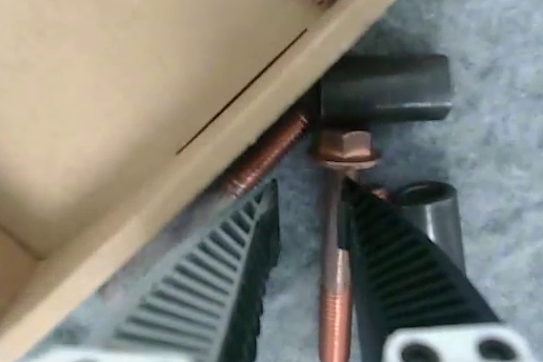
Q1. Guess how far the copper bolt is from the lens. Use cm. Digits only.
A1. 14.0

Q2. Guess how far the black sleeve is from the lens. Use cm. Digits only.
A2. 12.3

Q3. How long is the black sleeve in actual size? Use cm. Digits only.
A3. 3.6

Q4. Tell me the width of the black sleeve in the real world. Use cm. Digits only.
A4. 1.8

